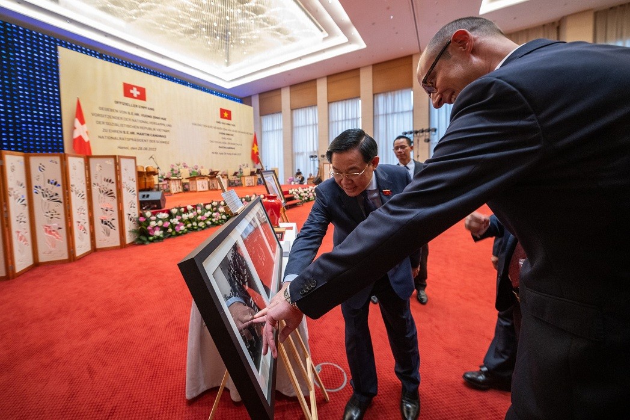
For the black trousers seen at (395, 337), the width is 0.40 m.
As far as I can tell, the black trousers seen at (395, 337) are 2.00 m from the camera.
